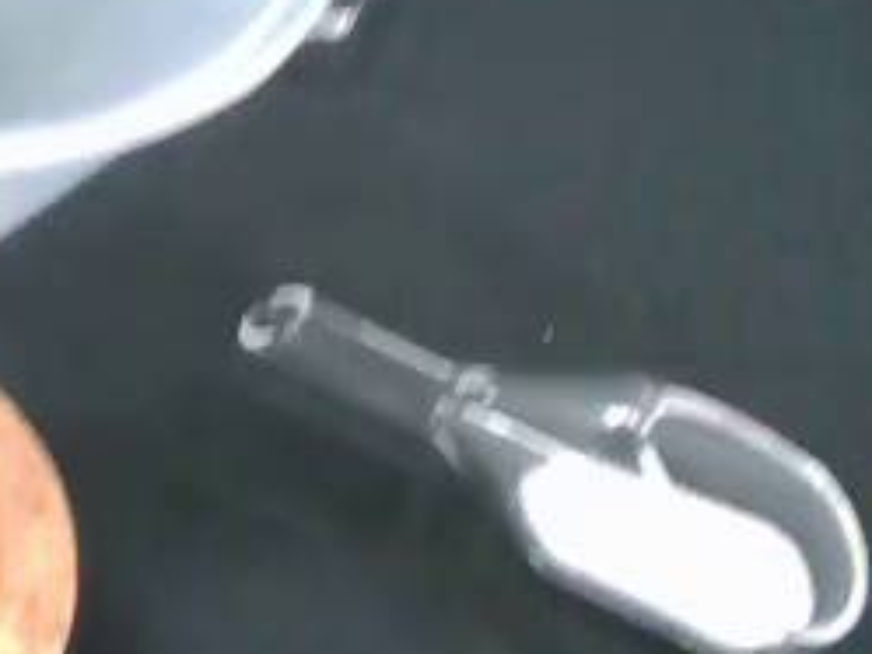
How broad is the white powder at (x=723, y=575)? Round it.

0.02 m

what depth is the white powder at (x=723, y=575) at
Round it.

0.34 m

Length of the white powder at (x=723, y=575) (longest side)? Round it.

0.05 m

